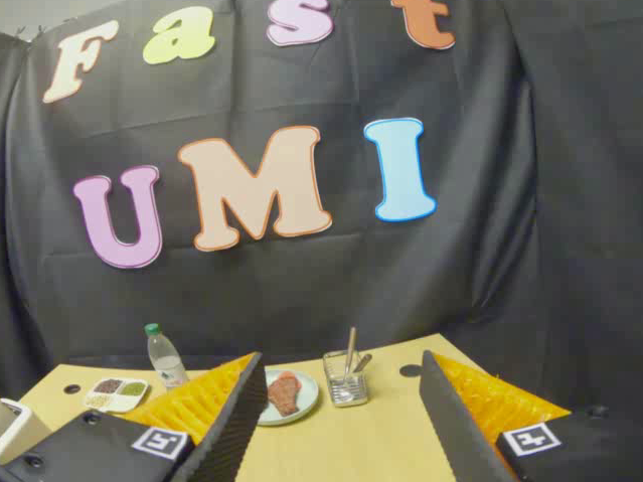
Of the two, the divided white dish seen at <114, 394> and the spot at <447, 168>, which is closest to the camera?
the divided white dish seen at <114, 394>
Estimate the distance between the camera and the pale round plate seen at <305, 405>. Write numbers in words.
fifty-nine centimetres
Not the pixel distance, the real one: how far is the divided white dish seen at <114, 394> from the spot at <535, 353>? Write numbers in words.
one hundred twenty-two centimetres
Find the distance between the spot at <299, 66> and the camera. Write numbers in words.
seventy-six centimetres
So how far is the spot at <436, 33> from the pale round plate seen at <305, 405>? Write numbers in words.
one hundred thirteen centimetres
